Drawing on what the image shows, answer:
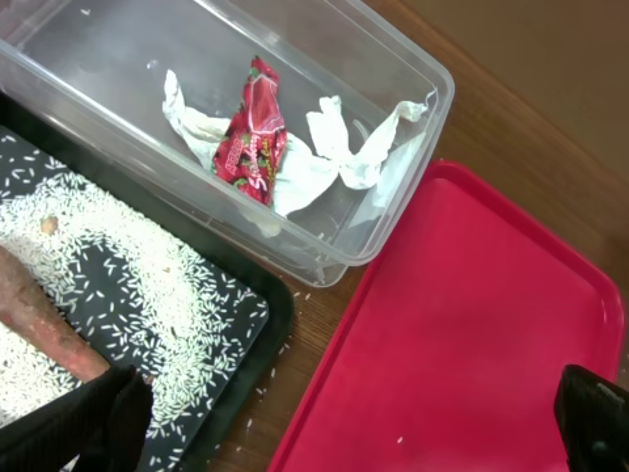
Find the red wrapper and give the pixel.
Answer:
(252, 125)

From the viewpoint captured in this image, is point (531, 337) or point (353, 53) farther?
point (531, 337)

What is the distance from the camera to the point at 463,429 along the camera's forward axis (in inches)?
14.56

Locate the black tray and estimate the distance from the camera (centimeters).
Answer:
[261, 308], 34.4 centimeters

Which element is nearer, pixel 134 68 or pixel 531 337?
pixel 134 68

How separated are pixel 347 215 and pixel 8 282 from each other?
0.246m

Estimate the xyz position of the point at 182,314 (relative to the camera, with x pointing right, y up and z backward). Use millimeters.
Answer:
(-97, -58, -327)

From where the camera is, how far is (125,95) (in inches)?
13.90

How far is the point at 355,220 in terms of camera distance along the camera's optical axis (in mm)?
343

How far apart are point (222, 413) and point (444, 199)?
281mm

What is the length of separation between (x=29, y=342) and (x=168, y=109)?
0.632 feet

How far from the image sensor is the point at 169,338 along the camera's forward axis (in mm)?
320

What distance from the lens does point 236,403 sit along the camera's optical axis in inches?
12.62

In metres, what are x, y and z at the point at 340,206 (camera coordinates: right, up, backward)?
(0.024, 0.026, -0.382)

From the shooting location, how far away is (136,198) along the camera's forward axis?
33.1 centimetres

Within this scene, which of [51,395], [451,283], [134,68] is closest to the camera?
[51,395]

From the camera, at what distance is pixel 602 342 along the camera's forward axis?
1.446 feet

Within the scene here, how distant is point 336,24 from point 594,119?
34.2 cm

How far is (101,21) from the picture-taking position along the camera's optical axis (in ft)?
1.189
